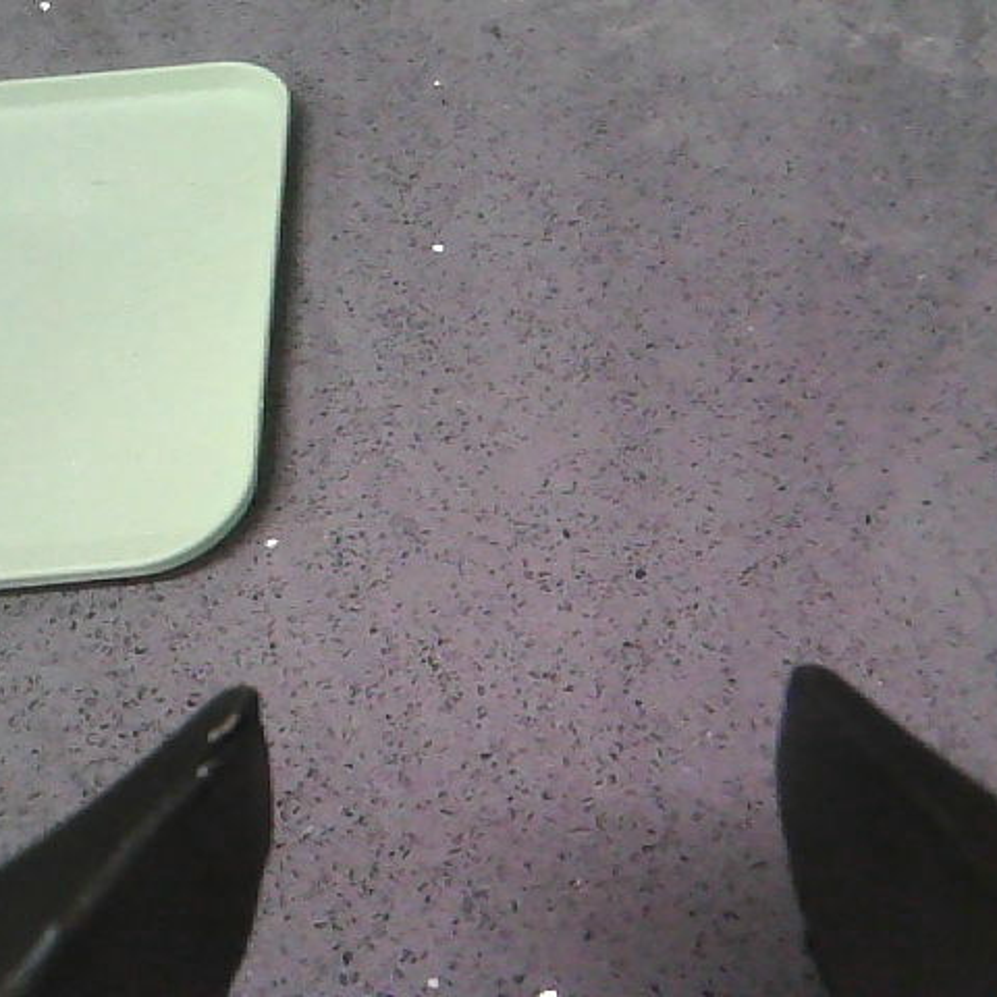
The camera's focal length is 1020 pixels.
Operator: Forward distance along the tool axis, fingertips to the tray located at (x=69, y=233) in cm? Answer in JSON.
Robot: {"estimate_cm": 32.8}
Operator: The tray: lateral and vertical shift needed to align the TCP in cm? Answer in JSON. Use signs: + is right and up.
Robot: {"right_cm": -18.8, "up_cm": 1.6}
